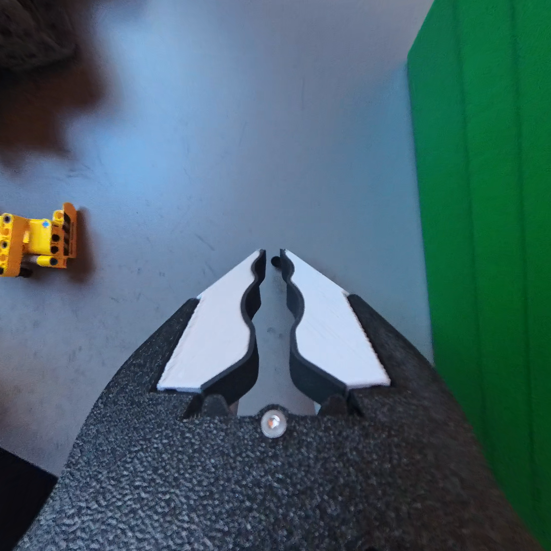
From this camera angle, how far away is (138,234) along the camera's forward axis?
0.17 metres

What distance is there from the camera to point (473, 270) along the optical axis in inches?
4.45

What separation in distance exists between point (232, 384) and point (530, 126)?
0.410ft

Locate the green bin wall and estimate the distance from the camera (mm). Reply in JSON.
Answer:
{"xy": [483, 238], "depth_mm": 103}

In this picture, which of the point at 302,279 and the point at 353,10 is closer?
the point at 302,279

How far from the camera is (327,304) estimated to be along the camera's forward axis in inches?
3.63

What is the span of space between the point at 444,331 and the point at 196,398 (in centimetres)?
15.6

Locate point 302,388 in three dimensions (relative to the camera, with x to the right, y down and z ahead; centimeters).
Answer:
(0.9, 3.7, 7.5)

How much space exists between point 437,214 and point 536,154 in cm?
6.4

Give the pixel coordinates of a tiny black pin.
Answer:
[275, 261]

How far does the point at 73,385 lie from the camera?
0.19 meters

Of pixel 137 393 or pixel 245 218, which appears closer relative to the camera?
pixel 137 393

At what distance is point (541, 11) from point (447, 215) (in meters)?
0.07

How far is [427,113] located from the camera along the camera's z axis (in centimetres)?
13.2

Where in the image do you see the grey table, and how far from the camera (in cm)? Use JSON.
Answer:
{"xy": [208, 119], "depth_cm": 15.9}

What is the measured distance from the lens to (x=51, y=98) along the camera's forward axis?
6.37 inches

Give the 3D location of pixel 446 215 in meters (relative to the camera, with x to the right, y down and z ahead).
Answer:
(0.095, -0.033, 0.128)

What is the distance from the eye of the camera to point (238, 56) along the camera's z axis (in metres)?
0.15

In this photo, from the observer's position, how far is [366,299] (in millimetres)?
168

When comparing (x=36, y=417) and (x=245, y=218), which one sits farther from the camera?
(x=36, y=417)
